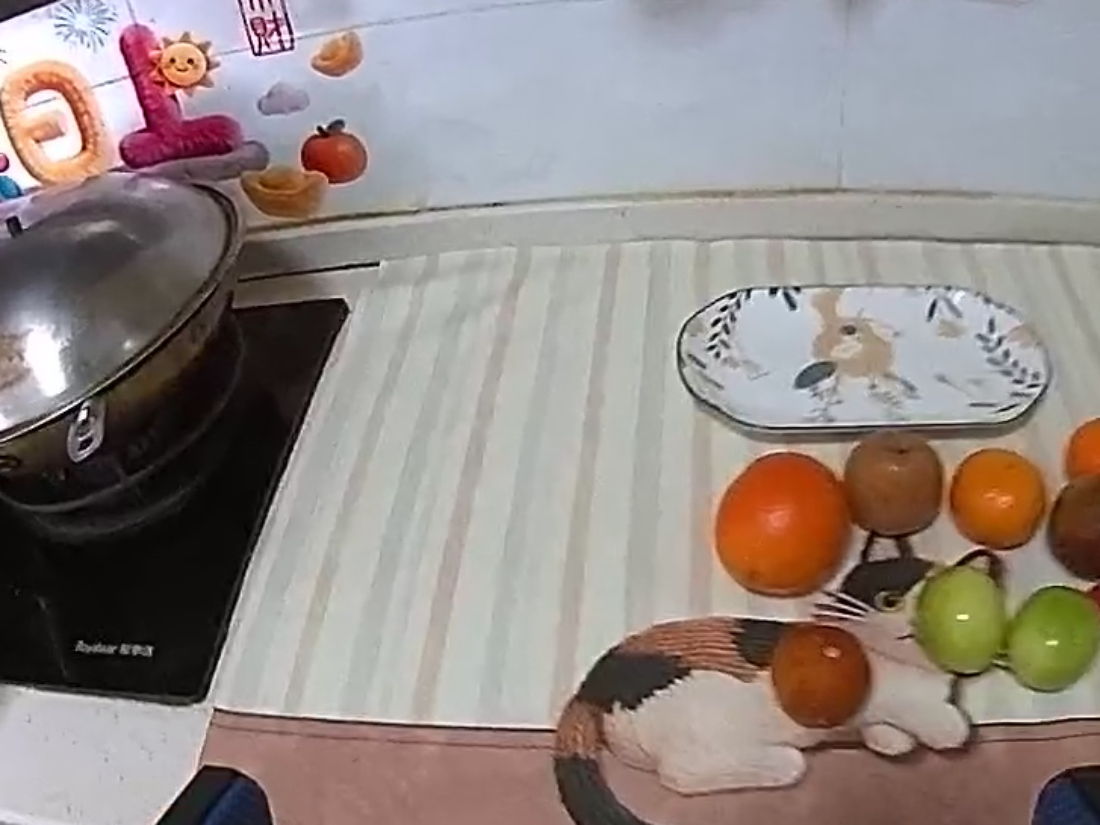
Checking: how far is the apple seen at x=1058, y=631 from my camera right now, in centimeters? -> Roughly 47.7 centimeters.
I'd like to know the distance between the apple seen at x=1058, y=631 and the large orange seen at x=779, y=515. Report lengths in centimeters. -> Roughly 17.2 centimeters in a straight line.
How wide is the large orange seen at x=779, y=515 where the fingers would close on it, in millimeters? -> 79 millimeters, roughly.
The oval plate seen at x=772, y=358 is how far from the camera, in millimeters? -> 686 millimeters, roughly.
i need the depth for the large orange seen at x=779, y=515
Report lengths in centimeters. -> About 51.9 centimeters.
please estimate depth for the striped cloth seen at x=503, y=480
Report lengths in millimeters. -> Roughly 635 millimeters from the viewpoint.
